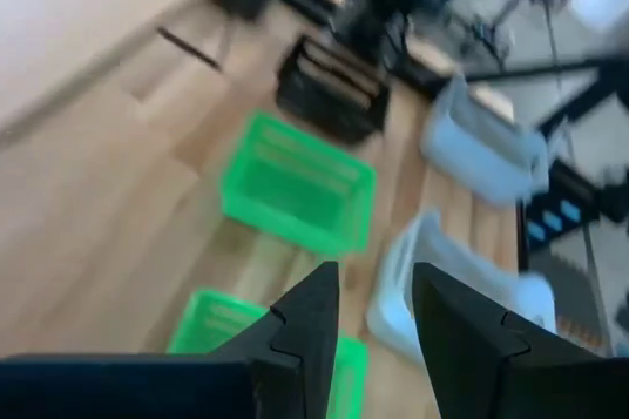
From the viewpoint of this photo, the green basket at (x=299, y=188) is 45.2 centimeters away.
In reality, the black basket at (x=338, y=99) is 15.4 centimeters wide.
The camera is separated from the black basket at (x=338, y=99) by 51.1 centimeters.
Measured point to point, the white bin at (x=492, y=154) and the black basket at (x=338, y=99) are 23.5 centimeters apart.
